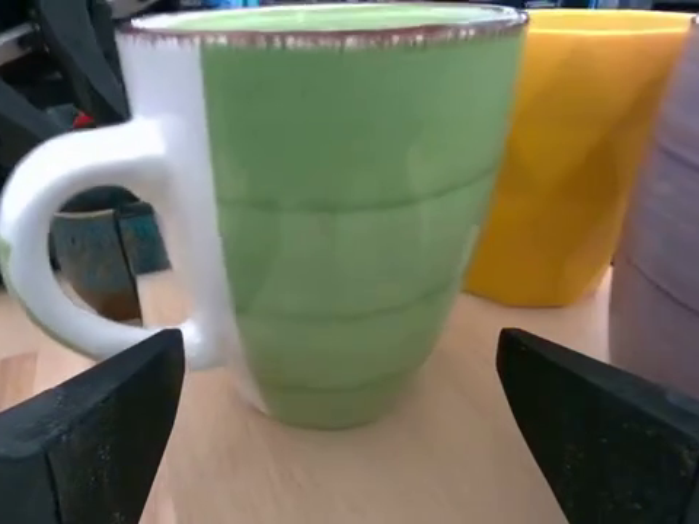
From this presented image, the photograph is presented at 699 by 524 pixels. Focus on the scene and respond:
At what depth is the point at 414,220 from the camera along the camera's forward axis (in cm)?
9.6

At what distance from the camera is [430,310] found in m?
0.117

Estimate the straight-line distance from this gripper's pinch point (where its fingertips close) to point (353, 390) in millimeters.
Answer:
20

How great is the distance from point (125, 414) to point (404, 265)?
0.198 ft

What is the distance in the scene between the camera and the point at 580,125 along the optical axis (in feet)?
0.484

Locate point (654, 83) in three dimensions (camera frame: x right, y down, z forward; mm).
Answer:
(85, -50, 142)

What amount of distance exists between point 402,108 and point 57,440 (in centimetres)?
7.1

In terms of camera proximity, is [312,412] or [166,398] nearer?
[166,398]

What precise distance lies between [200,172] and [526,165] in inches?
4.37

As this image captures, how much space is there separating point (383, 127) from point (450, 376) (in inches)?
4.00

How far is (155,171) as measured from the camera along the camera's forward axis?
9.2 centimetres

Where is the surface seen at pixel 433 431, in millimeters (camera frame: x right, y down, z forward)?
(24, 49, 139)

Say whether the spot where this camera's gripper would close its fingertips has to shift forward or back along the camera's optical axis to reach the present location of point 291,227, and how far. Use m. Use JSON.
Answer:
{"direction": "back", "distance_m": 0.019}

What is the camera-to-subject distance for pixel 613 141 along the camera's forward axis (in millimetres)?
150

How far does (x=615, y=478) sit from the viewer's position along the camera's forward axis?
0.253 ft

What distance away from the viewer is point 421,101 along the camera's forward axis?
3.21 inches

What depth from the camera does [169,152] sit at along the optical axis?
3.50 inches

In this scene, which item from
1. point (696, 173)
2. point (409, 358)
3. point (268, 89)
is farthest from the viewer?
point (409, 358)

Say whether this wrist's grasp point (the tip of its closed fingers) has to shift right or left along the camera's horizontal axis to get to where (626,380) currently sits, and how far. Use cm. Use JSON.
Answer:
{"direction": "right", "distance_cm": 4.6}

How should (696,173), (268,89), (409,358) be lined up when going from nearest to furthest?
(268,89) < (696,173) < (409,358)

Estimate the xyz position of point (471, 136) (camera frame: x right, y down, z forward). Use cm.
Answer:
(2.3, -2.4, 9.3)

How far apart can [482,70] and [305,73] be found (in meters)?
0.033

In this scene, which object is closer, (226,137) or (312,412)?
(226,137)

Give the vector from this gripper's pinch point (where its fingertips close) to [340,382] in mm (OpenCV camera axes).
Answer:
(-2, 11, 10)

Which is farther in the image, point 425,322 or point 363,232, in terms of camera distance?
point 425,322

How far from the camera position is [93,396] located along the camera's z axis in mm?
68

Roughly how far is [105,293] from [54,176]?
321mm
